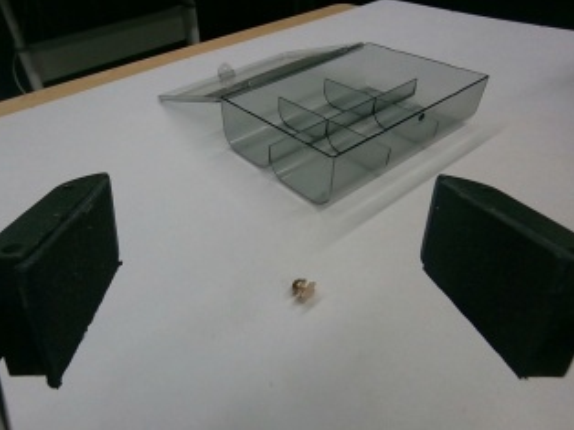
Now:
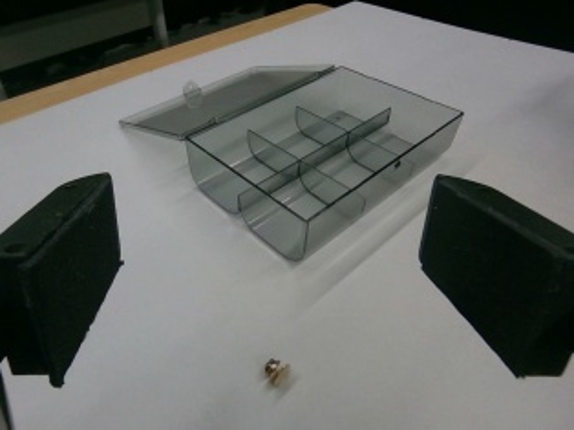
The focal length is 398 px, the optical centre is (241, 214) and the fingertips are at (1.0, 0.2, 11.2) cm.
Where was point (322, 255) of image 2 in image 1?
[347, 201]
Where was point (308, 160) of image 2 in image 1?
[335, 119]
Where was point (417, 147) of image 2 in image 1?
[442, 103]
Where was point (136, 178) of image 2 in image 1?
[171, 142]
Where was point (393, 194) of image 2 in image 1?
[417, 155]
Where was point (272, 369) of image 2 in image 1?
[299, 287]
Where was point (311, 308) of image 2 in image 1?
[337, 243]
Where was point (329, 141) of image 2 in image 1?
[356, 105]
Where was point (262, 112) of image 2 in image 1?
[292, 83]
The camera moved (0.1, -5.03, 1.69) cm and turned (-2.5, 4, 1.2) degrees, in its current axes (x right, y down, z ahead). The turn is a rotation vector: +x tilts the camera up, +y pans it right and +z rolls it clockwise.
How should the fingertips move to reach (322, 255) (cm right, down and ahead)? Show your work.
Same point in image 1: (347, 201)
Lens distortion: small
Corrected for the turn = (347, 201) rotated by (2.5, -4, -1.2) degrees = (317, 182)
Disparity in y = 182 - 255 = -73 px
Pixels from centre = 182 - 214 = -32 px
Depth = (focal length * move down - pixels from centre * move ahead) / disparity = (398 * (-5.03) - (-32) * 1.69) / (-73) = (-2001.94 - (-54.08)) / (-73) = -1947.86 / (-73) = 26.7 cm
Right of the camera = (x - centre x) * depth / focal length = (322 - 241) * 26.7 / 398 = 5.4 cm
Down from the camera = (y - centre y) * depth / focal length = (255 - 214) * 26.7 / 398 = 2.8 cm
Offset = (right, down, depth) - fingertips = (5.4, 2.8, 26.7) - (1.0, 0.2, 11.2) = (4.4, 2.6, 15.5) cm
Between the fingers? no
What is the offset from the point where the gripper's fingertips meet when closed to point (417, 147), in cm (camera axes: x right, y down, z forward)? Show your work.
Same point in image 1: (442, 103)
Lens distortion: small
Corrected for the turn = (442, 103) rotated by (2.5, -4, -1.2) degrees = (408, 84)
Disparity in y = 84 - 147 = -63 px
Pixels from centre = 84 - 214 = -130 px
Depth = (focal length * move down - pixels from centre * move ahead) / disparity = (398 * (-5.03) - (-130) * 1.69) / (-63) = (-2001.94 - (-219.7)) / (-63) = -1782.24 / (-63) = 28.3 cm
Right of the camera = (x - centre x) * depth / focal length = (417 - 241) * 28.3 / 398 = 12.5 cm
Down from the camera = (y - centre y) * depth / focal length = (147 - 214) * 28.3 / 398 = -4.8 cm
Offset = (right, down, depth) - fingertips = (12.5, -4.8, 28.3) - (1.0, 0.2, 11.2) = (11.5, -5.0, 17.1) cm
Between the fingers? no
